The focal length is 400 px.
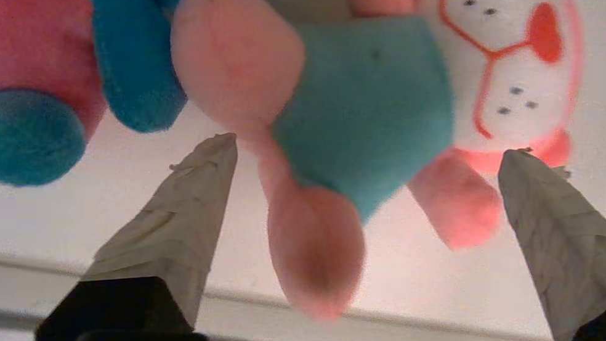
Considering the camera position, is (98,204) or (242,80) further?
(98,204)

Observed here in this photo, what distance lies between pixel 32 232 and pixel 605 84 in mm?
425

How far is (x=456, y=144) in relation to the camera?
0.649 ft

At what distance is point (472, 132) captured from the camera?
0.20 meters

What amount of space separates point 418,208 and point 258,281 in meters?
0.12

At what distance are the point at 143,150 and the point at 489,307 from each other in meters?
0.27

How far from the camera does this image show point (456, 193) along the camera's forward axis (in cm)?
18.4

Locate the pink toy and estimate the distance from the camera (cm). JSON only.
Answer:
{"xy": [369, 97], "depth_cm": 16.5}

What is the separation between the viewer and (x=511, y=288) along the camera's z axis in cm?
30.2

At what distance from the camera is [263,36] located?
0.480ft

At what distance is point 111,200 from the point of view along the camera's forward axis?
0.711ft

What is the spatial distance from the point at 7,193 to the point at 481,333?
32.2cm

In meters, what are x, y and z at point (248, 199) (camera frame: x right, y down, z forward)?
(-0.031, 0.017, 0.235)

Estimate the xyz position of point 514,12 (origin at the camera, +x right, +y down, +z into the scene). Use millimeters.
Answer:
(100, -75, 182)

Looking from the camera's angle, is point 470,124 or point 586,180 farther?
point 586,180

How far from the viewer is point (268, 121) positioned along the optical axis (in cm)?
15.6

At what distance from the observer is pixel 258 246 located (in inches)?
9.44
